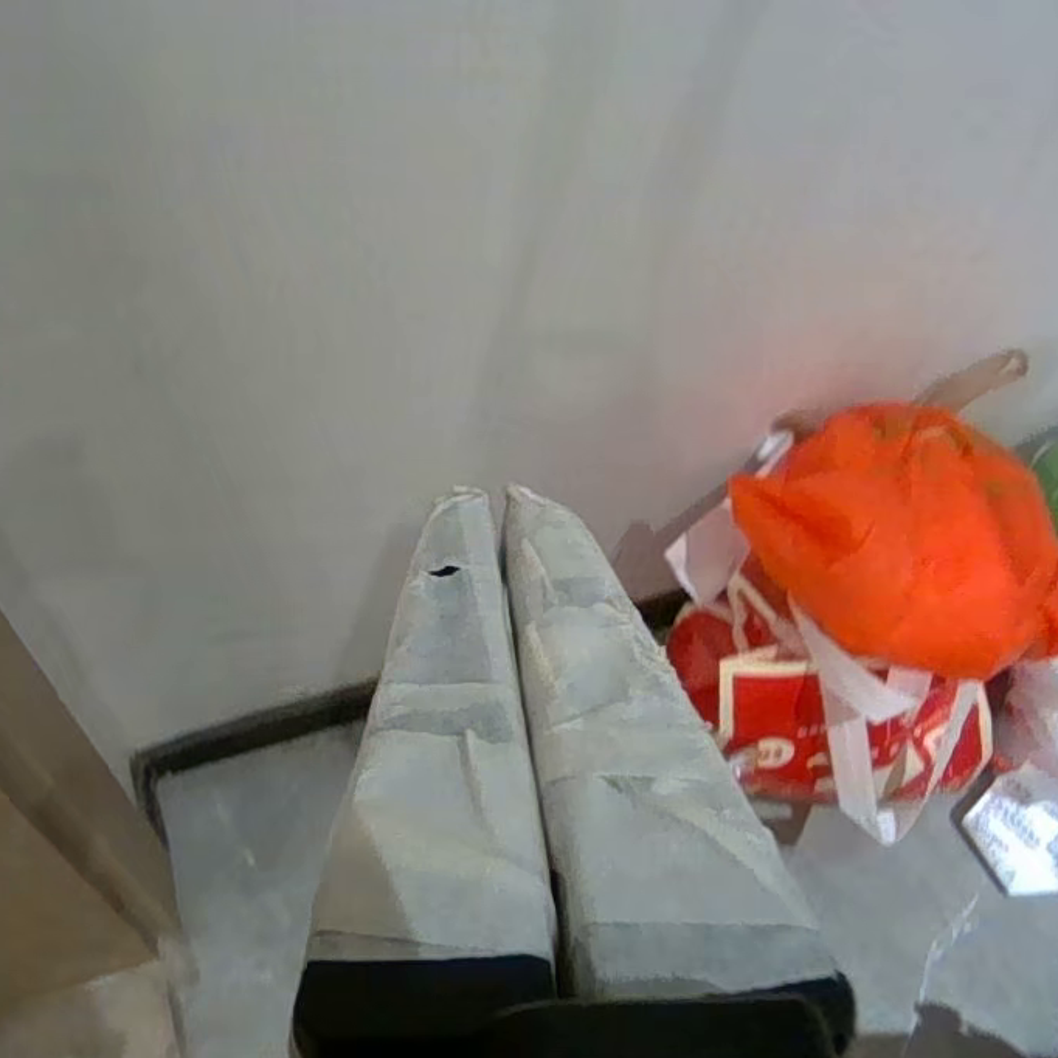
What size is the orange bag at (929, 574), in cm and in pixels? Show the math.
Actual span: about 19.8 cm
Edge pixels: (833, 415), (990, 674)
Span in pixels = sqrt((990 - 833)^2 + (674 - 415)^2) = 303 px
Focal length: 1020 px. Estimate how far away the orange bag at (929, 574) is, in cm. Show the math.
Distance = focal length * actual span / span in pixels = 1020 * 19.8 / 303 = 66.7 cm
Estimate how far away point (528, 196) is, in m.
0.51
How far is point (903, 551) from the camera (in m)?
0.61
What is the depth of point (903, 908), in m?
0.79
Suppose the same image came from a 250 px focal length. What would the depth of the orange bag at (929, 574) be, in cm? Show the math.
Distance = focal length * actual span / span in pixels = 250 * 19.8 / 303 = 16.3 cm
